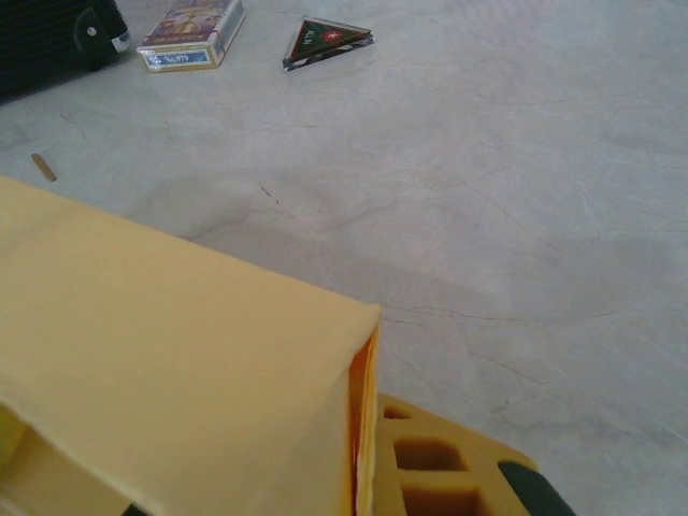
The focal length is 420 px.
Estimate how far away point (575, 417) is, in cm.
14.0
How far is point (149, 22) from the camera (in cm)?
39.0
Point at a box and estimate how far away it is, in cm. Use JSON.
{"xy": [195, 34], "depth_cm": 31.6}
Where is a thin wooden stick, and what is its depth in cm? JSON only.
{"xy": [37, 158], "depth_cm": 27.5}
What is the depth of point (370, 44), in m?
0.310
